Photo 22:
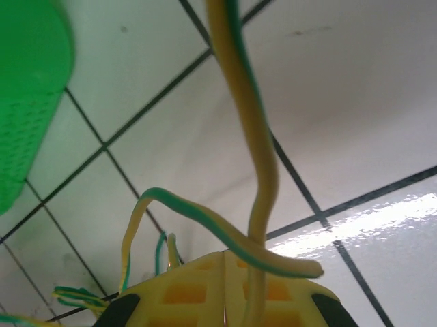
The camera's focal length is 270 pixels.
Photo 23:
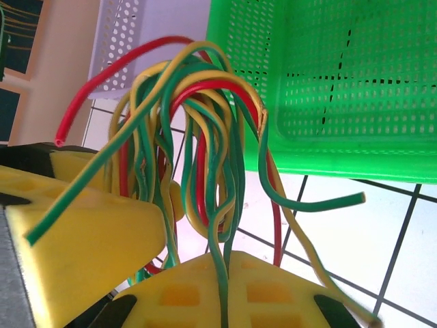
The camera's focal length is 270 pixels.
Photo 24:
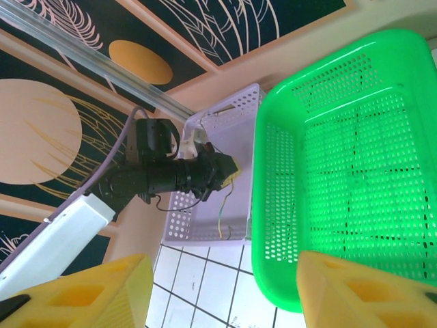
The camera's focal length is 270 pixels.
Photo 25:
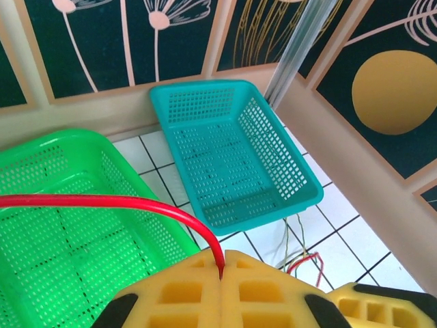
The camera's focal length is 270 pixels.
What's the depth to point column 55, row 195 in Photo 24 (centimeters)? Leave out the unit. 67.1
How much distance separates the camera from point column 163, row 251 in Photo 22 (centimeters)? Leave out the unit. 18.9
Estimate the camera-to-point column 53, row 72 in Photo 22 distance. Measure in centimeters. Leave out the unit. 15.2
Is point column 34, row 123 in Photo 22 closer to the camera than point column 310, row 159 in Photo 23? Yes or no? yes
